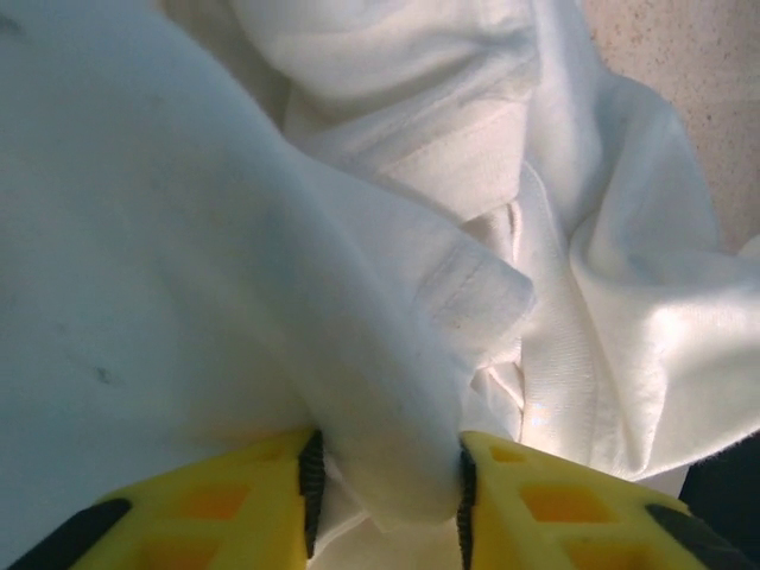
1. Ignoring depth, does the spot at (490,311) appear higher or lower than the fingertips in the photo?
The spot at (490,311) is higher in the photo.
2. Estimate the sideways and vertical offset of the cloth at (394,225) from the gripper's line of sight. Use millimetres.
Jog 1 mm to the right and 43 mm up.
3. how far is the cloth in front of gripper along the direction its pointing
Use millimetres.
17 mm along the approach axis.
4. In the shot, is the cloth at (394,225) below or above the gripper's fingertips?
The cloth at (394,225) appears above the gripper's fingertips in the shot.
